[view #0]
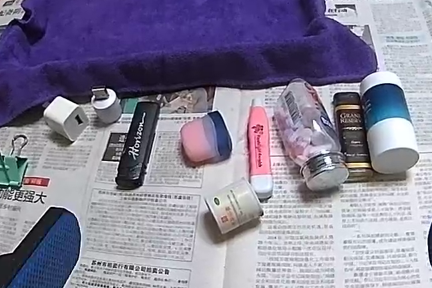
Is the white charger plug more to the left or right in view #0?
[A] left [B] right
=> [A] left
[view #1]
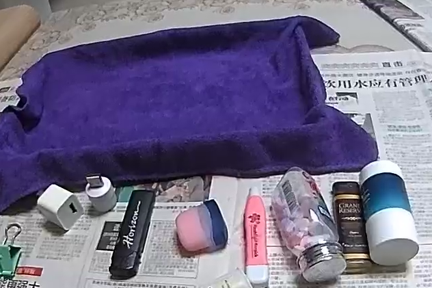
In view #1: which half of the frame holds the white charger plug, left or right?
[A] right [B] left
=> [B] left
